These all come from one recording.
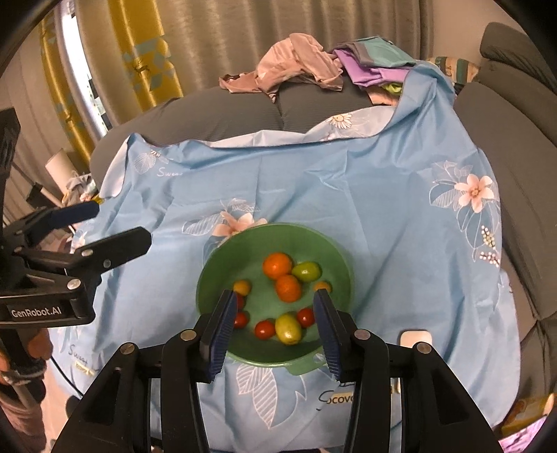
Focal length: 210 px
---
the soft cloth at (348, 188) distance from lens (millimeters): 456
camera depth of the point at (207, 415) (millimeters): 208
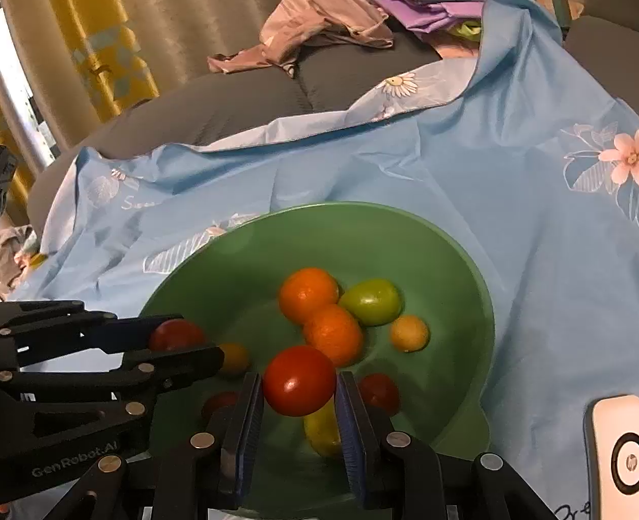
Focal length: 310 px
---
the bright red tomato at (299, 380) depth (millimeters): 106
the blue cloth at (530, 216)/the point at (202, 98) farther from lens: point at (202, 98)
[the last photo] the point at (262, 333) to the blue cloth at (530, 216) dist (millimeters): 302
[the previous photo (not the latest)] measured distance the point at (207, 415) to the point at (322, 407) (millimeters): 155
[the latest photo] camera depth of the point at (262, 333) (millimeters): 238
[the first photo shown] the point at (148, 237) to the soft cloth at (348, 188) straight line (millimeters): 430
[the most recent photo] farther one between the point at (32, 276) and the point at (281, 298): point at (32, 276)
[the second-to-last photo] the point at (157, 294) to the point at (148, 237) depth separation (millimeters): 241
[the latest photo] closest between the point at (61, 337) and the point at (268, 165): point at (61, 337)
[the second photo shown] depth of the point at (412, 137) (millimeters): 413
